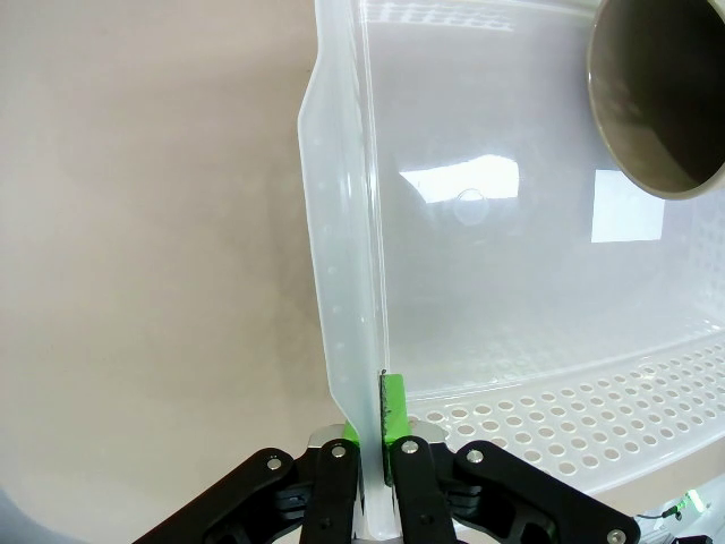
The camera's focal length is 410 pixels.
Looking at pixel <416, 108> and pixel <426, 346>, what sits nearer the lens is pixel <416, 108>.
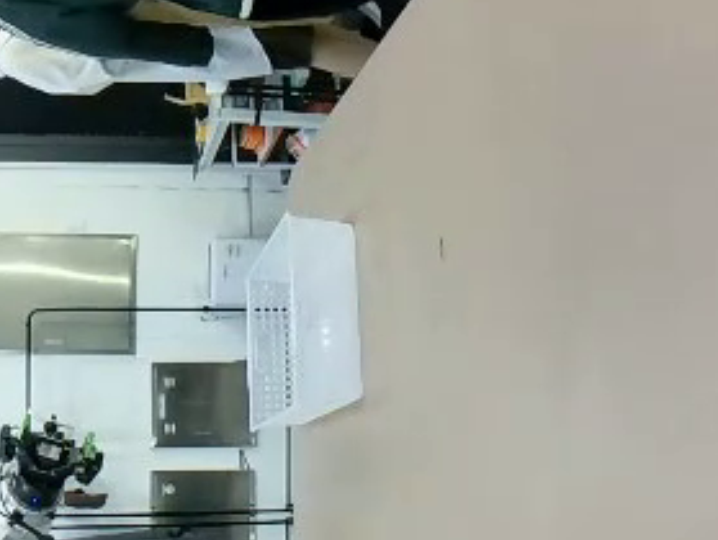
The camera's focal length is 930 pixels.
Looking at pixel <325, 24> and pixel <340, 443>, what sits nearer the lens is pixel <340, 443>.
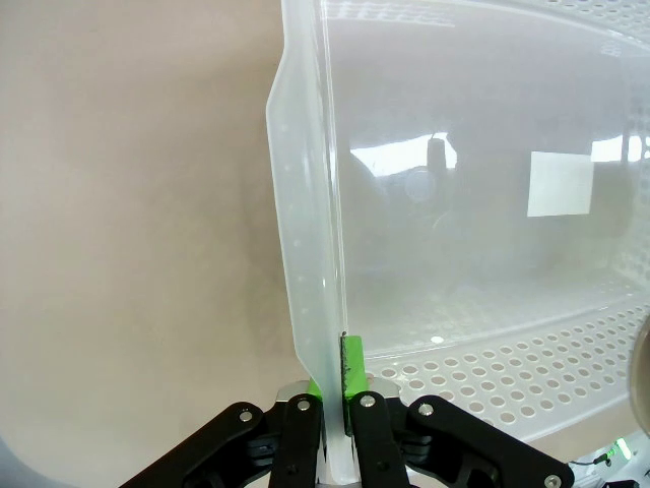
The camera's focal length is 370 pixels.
Looking at pixel <557, 392> and pixel <137, 437>, what sits nearer the lens is pixel <557, 392>.
